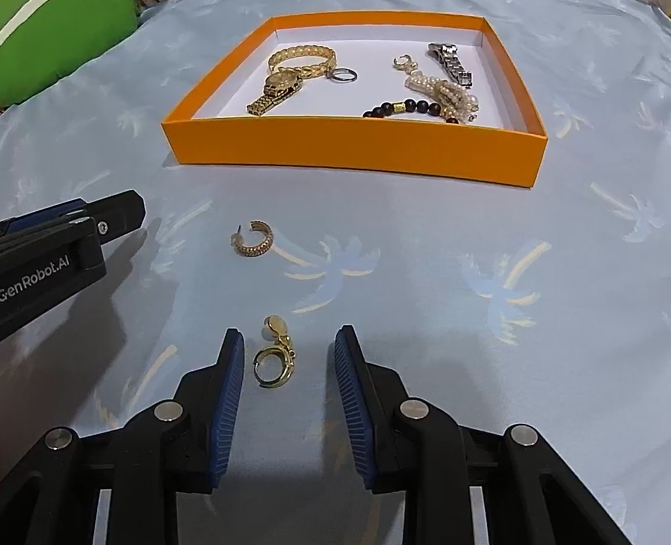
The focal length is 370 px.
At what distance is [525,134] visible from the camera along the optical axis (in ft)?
0.480

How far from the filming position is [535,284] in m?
0.138

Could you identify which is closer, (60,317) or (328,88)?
(60,317)

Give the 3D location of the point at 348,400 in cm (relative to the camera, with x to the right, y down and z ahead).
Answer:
(0.4, 3.5, 9.8)

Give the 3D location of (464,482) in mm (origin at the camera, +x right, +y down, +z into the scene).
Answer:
(26, 40, 59)

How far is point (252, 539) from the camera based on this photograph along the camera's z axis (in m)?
0.092

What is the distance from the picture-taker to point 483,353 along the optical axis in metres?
0.125

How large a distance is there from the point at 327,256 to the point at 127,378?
0.098m

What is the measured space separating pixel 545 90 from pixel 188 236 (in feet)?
0.901

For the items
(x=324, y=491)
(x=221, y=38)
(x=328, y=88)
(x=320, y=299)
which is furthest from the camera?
(x=221, y=38)

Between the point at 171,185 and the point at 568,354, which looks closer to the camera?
the point at 568,354

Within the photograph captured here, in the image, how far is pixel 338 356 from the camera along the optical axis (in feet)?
0.391

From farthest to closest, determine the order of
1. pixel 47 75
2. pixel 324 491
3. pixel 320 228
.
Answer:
1. pixel 47 75
2. pixel 320 228
3. pixel 324 491

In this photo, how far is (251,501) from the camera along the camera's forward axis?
10.0cm

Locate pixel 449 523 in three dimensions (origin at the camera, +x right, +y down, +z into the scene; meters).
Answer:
(0.021, 0.043, 0.050)

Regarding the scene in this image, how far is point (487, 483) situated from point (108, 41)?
0.683 m

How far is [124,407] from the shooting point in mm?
120

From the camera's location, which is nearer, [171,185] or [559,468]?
[559,468]

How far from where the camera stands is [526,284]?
139 mm

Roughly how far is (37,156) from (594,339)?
43.1cm

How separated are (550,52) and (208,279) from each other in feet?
1.199

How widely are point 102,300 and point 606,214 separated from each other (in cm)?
25.8

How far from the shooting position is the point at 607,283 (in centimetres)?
13.3
